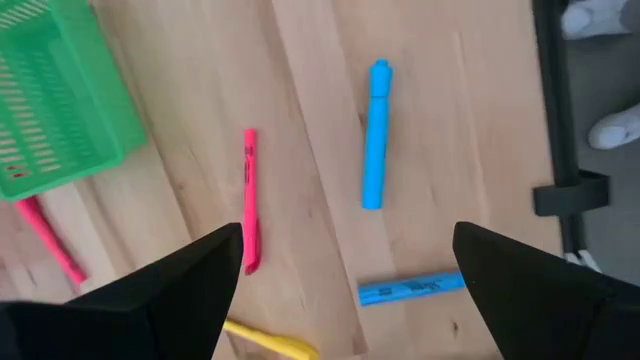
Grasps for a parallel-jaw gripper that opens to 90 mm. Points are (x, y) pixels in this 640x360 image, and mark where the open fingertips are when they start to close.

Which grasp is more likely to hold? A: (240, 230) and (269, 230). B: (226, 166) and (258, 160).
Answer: A

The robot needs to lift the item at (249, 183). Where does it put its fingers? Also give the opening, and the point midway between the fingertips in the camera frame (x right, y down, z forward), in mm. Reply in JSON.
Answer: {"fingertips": [[237, 210], [264, 210]], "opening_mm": 25, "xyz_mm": [-67, 26, 300]}

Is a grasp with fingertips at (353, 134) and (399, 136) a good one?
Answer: Yes

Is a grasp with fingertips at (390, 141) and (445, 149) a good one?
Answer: No

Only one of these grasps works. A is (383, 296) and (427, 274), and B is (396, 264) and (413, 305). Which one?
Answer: B

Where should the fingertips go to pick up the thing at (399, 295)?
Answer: [[403, 268], [408, 300]]

